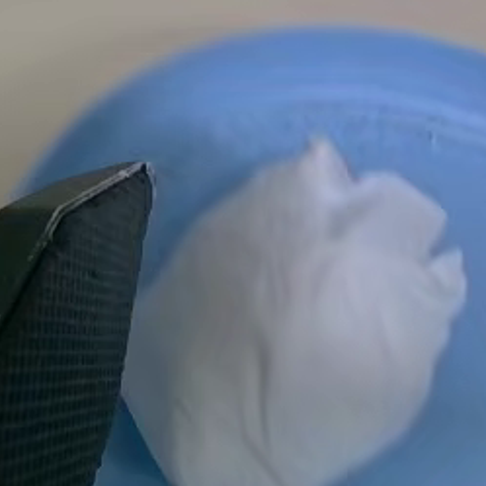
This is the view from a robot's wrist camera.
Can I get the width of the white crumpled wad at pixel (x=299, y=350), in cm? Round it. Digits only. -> 7
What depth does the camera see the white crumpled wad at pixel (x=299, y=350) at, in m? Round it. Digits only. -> 0.16
